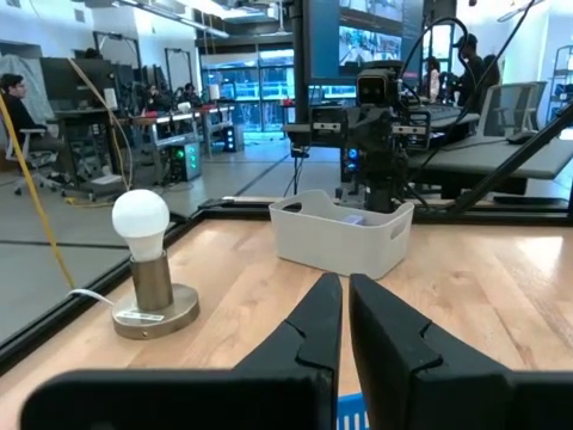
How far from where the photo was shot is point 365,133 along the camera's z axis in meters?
0.534

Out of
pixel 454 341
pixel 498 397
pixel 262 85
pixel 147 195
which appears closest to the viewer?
pixel 498 397

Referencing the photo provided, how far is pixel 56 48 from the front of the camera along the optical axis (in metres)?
5.205

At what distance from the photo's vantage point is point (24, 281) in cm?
263.2

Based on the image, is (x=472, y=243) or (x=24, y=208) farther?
(x=24, y=208)

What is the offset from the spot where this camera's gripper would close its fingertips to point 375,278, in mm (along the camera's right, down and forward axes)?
(108, 68, 419)

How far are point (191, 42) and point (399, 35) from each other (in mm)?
4778

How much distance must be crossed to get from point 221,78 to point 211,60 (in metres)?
0.278

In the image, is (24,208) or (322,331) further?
(24,208)

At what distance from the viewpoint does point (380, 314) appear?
0.078 m

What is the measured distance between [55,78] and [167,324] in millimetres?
4587

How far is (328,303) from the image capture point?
0.273ft

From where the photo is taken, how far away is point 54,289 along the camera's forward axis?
2.492 m

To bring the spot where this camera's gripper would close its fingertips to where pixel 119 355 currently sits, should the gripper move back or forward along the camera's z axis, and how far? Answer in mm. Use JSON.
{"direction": "forward", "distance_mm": 291}

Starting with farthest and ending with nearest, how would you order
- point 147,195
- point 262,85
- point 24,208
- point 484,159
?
point 262,85 > point 24,208 > point 484,159 > point 147,195

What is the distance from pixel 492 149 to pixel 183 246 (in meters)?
0.942

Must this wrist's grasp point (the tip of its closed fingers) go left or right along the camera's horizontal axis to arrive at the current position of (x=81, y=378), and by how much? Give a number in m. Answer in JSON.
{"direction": "left", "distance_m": 0.035}

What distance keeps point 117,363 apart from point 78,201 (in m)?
4.731

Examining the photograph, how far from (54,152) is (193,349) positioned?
4924 mm

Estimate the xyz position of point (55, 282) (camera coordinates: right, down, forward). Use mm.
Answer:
(-1506, 442, 2590)

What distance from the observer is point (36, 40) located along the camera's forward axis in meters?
5.061

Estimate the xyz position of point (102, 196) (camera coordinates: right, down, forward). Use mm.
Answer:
(-2142, -216, 4617)

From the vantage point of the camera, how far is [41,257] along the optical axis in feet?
9.899

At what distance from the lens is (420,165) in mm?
998

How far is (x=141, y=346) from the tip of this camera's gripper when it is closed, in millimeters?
365

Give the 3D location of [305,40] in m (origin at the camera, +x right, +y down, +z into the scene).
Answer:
(0.055, -0.499, 1.105)

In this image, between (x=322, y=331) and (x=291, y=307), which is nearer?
(x=322, y=331)
